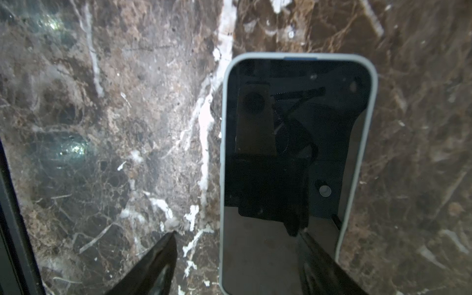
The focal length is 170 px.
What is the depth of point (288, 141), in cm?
9.7
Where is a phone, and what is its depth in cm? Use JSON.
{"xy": [299, 100], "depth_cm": 9.1}
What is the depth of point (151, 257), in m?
0.072
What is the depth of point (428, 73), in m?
0.085
